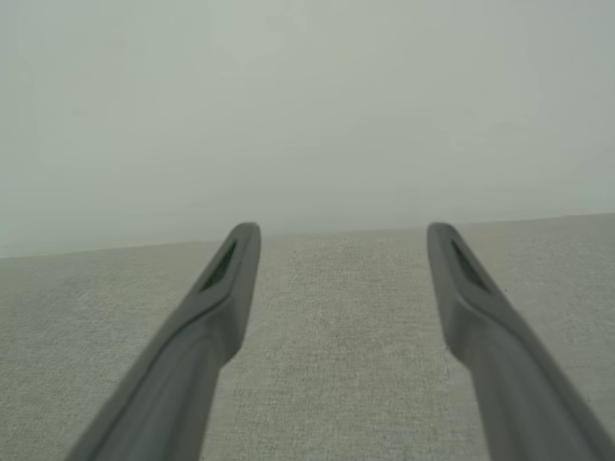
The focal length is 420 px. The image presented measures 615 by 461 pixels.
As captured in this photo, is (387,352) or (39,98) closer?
(387,352)

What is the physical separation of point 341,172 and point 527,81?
291 mm

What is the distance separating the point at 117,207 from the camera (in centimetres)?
74.3

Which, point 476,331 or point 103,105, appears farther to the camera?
point 103,105

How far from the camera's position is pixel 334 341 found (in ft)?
1.03

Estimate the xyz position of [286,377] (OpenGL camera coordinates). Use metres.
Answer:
(-0.014, -0.099, -0.291)

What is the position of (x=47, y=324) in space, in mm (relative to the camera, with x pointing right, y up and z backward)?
(-239, -87, -403)

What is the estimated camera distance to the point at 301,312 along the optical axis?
1.157ft

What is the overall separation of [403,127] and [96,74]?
47.0 centimetres

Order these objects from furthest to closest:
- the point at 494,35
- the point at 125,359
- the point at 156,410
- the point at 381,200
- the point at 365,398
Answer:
1. the point at 381,200
2. the point at 494,35
3. the point at 125,359
4. the point at 365,398
5. the point at 156,410

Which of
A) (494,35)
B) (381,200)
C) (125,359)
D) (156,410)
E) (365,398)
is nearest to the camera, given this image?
(156,410)

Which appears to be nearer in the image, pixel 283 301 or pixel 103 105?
pixel 283 301

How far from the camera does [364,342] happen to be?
309mm

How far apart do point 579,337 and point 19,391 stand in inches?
16.08

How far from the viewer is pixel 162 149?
680 mm

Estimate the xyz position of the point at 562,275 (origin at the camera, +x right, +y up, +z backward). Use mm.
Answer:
(219, -39, -345)

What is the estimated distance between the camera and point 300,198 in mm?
675

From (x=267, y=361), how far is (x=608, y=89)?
0.56m

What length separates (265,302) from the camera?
37.3 centimetres

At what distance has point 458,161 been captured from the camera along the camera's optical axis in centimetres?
60.5

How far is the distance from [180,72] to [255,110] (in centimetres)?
12.1

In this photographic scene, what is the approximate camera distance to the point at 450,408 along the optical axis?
0.25m

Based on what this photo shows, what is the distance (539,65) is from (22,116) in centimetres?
79.4
